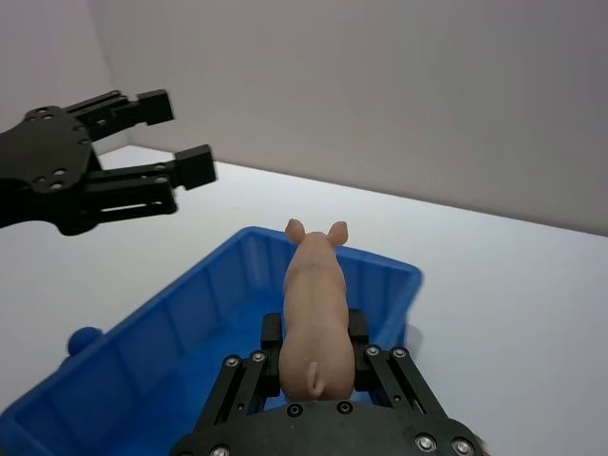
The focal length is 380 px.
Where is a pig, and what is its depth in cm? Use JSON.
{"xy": [315, 356], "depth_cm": 13.1}
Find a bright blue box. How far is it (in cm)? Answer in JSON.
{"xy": [129, 394], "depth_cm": 27.9}
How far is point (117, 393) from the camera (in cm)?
27.0
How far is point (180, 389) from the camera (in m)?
0.298
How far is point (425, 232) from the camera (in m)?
0.472
